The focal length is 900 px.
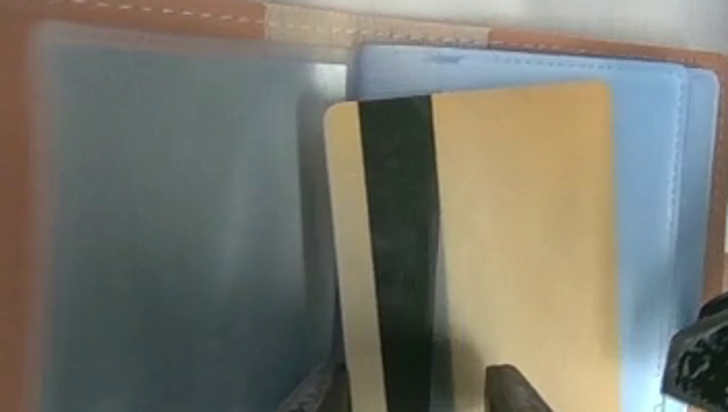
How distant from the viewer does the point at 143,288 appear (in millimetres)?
135

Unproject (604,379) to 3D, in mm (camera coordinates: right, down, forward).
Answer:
(48, 34, 172)

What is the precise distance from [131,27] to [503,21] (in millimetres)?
69

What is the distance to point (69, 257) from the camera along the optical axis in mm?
129

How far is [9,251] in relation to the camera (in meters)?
0.125

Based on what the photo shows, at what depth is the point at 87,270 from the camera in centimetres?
13.1

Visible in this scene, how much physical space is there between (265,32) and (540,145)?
51mm

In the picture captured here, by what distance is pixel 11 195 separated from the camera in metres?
0.125

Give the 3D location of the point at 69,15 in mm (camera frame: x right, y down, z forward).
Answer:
(-40, -26, 127)

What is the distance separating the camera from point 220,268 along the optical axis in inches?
5.56

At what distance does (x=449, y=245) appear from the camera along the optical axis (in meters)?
0.149

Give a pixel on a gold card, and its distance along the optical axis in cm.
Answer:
(530,251), 15.7 cm

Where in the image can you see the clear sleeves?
[158,295]

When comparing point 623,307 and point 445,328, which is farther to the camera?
point 623,307

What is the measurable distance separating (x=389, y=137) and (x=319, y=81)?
0.58 inches

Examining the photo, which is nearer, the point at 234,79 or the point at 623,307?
the point at 234,79

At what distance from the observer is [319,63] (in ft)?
0.482

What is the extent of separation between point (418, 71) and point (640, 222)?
57 mm
